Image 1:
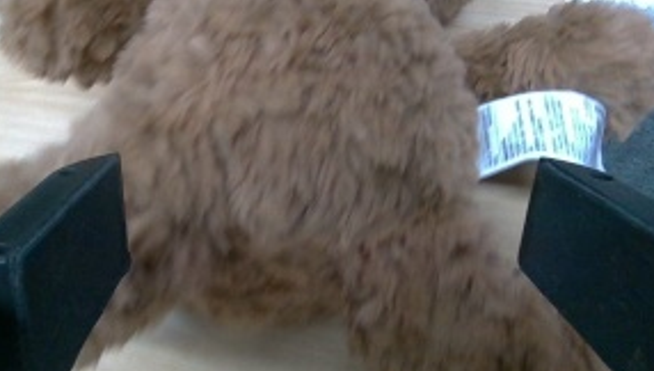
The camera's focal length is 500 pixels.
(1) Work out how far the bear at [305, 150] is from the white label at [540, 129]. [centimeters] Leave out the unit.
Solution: 10.3
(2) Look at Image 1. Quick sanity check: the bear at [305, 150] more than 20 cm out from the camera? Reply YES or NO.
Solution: NO
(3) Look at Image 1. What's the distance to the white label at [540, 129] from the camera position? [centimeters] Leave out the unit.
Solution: 19.4
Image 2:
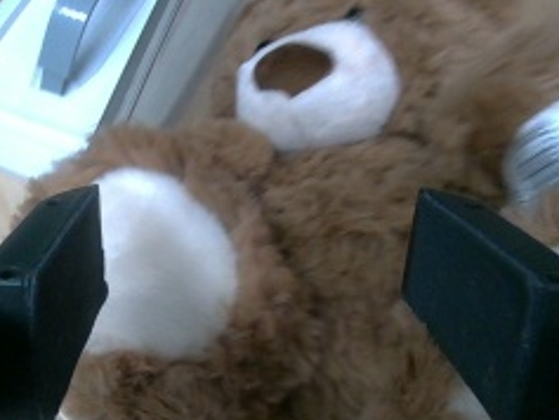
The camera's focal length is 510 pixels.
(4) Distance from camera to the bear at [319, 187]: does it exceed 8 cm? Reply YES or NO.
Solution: YES
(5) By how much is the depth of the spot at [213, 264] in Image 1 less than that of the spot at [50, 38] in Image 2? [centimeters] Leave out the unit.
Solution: 16.5
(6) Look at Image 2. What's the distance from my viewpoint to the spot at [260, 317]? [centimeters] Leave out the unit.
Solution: 16.0
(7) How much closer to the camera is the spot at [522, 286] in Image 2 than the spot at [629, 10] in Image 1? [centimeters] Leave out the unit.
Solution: 11.5
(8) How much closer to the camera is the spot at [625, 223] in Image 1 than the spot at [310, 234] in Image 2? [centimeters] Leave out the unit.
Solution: 10.8
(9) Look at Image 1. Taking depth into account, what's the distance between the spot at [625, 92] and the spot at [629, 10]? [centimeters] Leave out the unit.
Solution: 3.1
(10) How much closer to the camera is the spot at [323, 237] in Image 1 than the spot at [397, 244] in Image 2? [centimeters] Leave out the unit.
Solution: 3.4
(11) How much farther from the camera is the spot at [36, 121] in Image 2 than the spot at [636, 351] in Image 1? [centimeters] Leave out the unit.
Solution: 24.6
